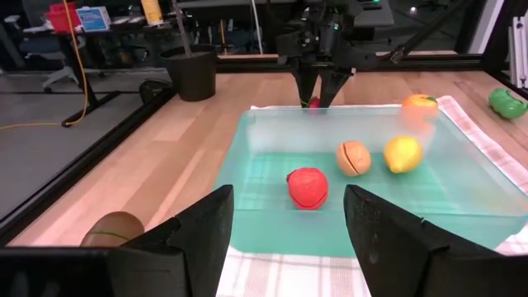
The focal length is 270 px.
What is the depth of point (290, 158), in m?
0.384
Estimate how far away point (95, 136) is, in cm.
209.0
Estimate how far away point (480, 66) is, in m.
0.624
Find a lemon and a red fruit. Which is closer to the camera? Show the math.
Lemon: at (403, 154), depth ~ 31.5 cm
Red fruit: at (307, 187), depth ~ 27.4 cm
Compare the depths: 27.4 < 31.5
Closer to the camera: red fruit
